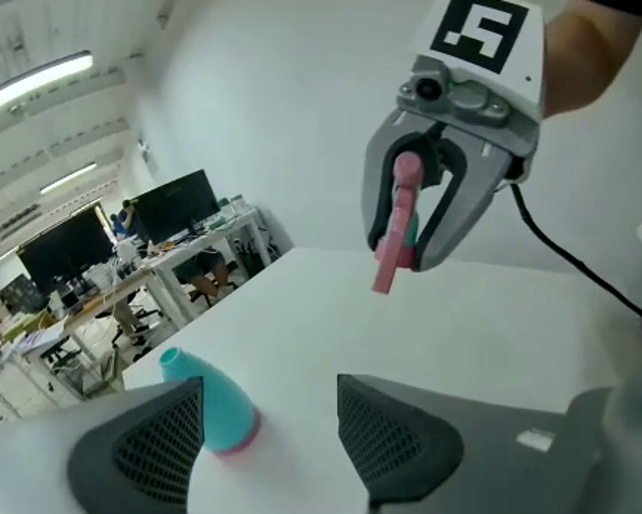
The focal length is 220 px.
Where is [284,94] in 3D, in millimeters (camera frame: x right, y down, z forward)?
(-170, -951, 1137)

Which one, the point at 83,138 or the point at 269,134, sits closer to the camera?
the point at 269,134

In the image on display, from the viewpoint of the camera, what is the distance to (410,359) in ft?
0.911

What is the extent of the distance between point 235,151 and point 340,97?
96.3 cm

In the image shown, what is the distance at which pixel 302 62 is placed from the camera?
981mm

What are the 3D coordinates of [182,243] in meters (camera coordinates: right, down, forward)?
(-0.937, -0.102, 1.335)

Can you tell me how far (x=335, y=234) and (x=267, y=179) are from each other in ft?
2.125

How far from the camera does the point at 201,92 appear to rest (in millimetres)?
1423

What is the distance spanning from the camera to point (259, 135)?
139.3 cm

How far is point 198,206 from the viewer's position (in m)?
1.474

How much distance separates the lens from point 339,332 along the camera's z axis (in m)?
0.348

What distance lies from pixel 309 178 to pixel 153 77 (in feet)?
7.254

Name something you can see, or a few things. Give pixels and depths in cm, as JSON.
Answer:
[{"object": "bottle", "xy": [218, 405], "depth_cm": 17.5}]

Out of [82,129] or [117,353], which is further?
[82,129]

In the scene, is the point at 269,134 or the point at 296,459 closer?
the point at 296,459

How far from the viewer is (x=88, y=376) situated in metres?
0.904

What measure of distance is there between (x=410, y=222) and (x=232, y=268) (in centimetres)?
241.7

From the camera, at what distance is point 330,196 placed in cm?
136.7
